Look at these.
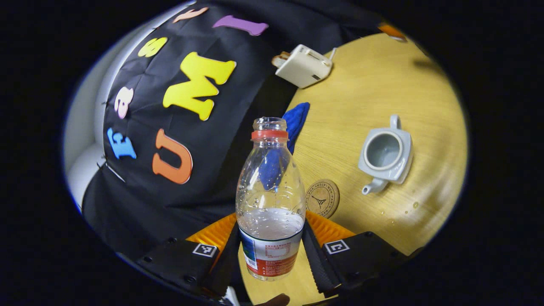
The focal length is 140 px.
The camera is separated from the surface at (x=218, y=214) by 70.7 cm.
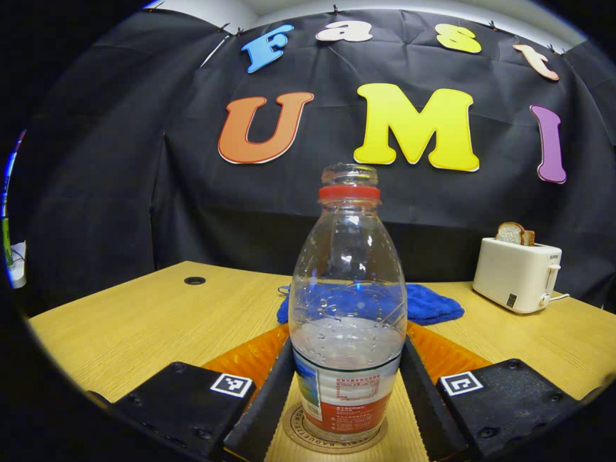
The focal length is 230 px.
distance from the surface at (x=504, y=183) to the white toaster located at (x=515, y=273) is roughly 29.0 cm
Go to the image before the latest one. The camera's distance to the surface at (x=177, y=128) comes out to 52.9 cm.
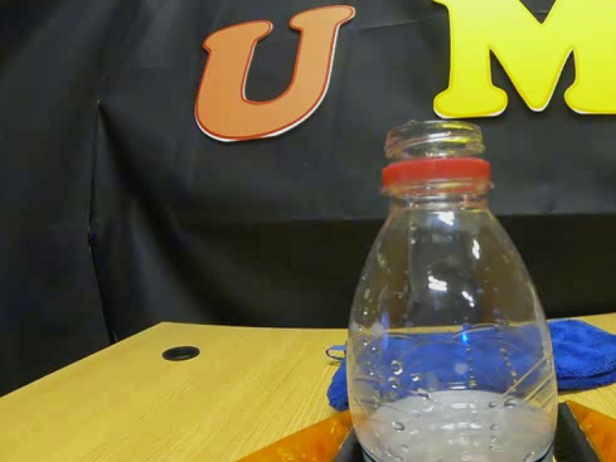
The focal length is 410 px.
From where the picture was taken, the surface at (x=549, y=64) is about 44.5 cm away.
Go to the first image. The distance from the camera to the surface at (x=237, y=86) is 49.6 cm.
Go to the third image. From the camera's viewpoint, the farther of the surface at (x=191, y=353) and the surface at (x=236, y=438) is the surface at (x=191, y=353).
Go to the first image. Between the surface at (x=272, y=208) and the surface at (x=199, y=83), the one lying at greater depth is the surface at (x=199, y=83).
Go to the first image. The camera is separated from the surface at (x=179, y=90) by 45.4 cm.
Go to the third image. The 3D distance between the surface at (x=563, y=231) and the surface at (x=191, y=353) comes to 53.0 cm.
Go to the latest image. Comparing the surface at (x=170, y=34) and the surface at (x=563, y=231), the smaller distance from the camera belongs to the surface at (x=563, y=231).
